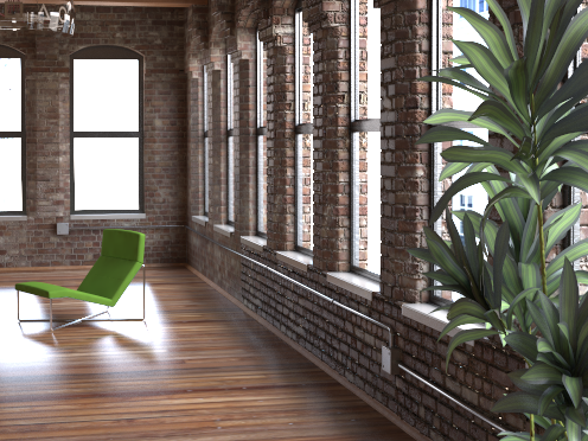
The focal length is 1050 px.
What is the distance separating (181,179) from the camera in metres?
13.5

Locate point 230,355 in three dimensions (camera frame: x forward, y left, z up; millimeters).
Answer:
(7902, 478, -1005)

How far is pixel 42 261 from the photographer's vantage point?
13104mm

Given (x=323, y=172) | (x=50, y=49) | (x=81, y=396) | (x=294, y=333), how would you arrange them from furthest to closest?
(x=50, y=49), (x=294, y=333), (x=323, y=172), (x=81, y=396)

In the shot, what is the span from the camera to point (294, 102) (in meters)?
8.68

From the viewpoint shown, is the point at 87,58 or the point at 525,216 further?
the point at 87,58

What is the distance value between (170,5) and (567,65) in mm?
9151

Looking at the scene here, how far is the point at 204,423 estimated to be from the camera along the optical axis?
5975 millimetres

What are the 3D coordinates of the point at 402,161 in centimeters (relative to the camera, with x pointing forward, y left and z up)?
(594, -61, 33)

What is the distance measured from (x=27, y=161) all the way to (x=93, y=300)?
14.9ft

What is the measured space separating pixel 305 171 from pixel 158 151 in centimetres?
526

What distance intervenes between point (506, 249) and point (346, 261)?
14.2 ft

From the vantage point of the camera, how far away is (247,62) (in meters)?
10.1

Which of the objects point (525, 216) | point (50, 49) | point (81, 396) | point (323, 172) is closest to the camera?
point (525, 216)

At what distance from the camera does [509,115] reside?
9.32 ft

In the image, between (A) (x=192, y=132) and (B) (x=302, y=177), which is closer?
(B) (x=302, y=177)

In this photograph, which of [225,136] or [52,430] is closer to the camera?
[52,430]

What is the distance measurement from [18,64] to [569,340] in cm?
1123

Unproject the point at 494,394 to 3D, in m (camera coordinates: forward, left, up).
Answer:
(4.80, -0.90, -0.78)

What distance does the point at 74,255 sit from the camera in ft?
43.3

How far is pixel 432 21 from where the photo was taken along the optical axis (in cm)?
580

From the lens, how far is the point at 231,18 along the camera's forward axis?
1011 cm

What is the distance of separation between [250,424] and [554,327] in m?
3.34
